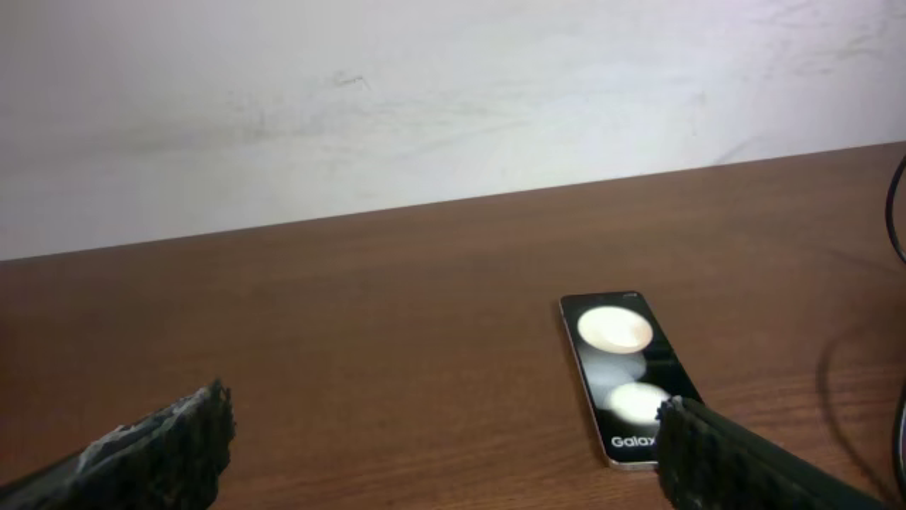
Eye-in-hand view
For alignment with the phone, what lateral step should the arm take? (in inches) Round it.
5 right
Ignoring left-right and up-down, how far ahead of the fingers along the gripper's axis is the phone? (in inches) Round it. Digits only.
7
